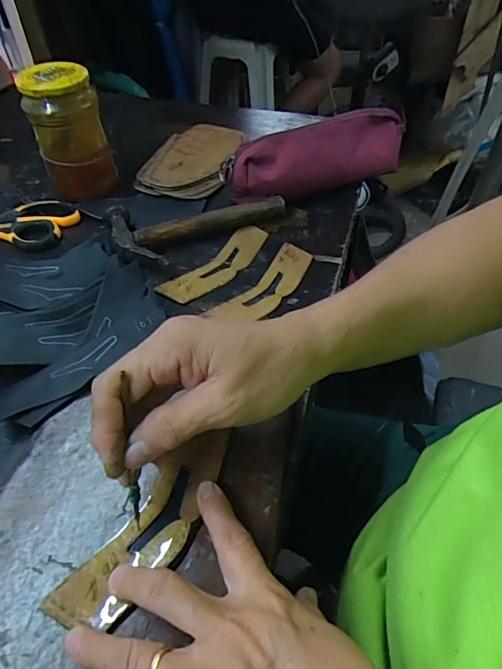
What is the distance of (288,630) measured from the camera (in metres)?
0.192

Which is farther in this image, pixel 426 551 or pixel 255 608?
pixel 426 551

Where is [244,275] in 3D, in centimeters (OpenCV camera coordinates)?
(-0.7, -5.9, 44.9)

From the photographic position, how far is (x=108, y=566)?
0.253 meters

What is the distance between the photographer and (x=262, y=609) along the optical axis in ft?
0.656

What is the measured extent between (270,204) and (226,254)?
78mm

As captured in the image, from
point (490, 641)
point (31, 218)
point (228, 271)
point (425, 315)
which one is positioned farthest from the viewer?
point (31, 218)

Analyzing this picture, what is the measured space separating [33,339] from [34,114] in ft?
0.877

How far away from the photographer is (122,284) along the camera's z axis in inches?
15.27

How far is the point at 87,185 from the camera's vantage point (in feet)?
1.777

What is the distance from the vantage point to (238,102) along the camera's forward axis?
7.448ft

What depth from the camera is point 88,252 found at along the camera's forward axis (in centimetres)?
44.7

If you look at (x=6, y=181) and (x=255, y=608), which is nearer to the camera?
(x=255, y=608)

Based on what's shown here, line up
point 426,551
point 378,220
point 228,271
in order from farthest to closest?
point 378,220 → point 228,271 → point 426,551

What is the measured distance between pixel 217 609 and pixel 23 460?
0.173m

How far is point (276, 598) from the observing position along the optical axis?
205mm

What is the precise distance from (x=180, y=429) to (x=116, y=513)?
94 millimetres

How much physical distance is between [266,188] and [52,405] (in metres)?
0.320

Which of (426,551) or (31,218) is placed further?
(31,218)

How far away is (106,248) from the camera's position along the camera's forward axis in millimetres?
465

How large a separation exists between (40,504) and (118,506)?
4.9 centimetres

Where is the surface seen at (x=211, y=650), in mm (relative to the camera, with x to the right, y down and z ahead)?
(-16, 131, 189)

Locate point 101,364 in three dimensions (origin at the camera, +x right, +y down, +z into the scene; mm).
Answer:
(-113, 23, 345)
